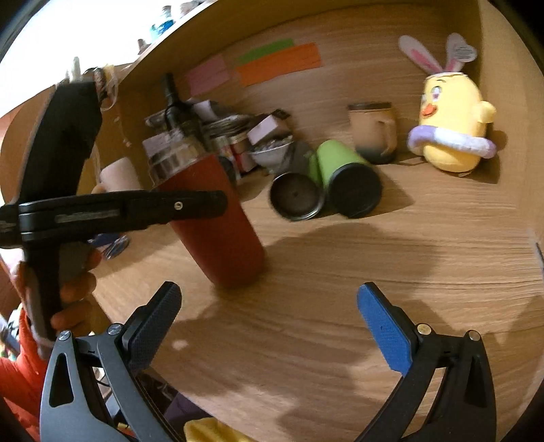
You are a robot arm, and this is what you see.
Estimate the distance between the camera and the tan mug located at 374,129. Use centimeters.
Around 29.8 centimetres.

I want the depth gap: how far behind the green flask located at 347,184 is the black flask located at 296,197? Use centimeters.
Something like 4.0 centimetres.

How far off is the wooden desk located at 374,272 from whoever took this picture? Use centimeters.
Roughly 15.4 centimetres from the viewpoint.

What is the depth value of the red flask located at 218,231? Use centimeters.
Roughly 14.4 centimetres.

